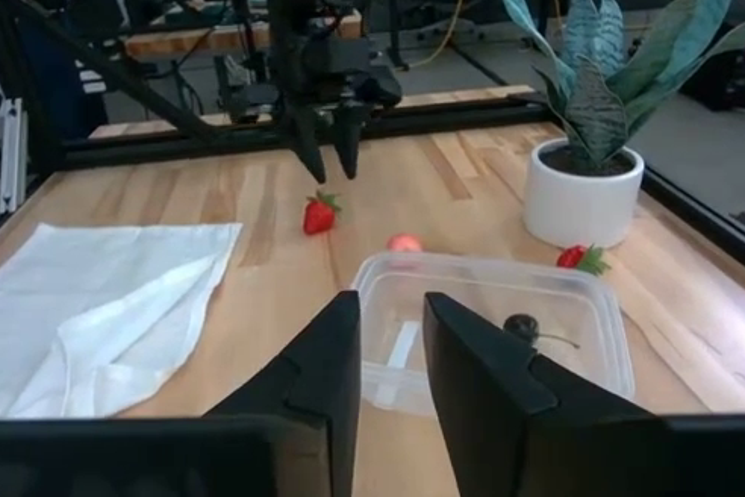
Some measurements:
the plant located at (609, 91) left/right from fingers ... right by 18.4 centimetres
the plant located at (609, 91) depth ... 37.8 centimetres
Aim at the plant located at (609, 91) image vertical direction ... up
